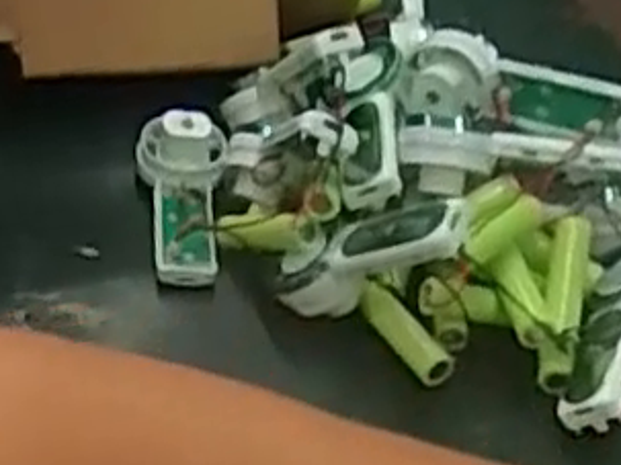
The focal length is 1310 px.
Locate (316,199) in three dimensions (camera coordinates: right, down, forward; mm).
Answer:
(2, -13, 508)

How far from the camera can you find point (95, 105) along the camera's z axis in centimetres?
60.5

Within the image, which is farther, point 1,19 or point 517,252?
point 1,19

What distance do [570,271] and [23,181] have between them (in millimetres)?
254

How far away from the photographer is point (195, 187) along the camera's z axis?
1.848 ft

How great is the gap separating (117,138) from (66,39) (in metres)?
0.07

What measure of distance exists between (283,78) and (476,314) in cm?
13.7

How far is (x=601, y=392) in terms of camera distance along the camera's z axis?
0.48 metres

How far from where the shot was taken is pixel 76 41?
2.107 feet

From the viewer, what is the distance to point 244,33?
67.0 centimetres

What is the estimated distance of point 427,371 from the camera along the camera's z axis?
1.652 feet

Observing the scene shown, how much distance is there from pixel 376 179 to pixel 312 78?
7.3 cm

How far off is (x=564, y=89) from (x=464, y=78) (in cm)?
3.9

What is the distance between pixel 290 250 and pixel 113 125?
0.419 feet

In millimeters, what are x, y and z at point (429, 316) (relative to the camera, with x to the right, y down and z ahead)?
(46, 32, 514)

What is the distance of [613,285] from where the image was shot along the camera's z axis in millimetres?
530

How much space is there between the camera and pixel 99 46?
647mm

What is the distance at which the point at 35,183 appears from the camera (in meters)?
0.60

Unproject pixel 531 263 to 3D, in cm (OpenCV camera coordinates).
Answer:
(8.8, 1.2, 53.4)

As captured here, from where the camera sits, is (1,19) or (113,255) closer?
(113,255)
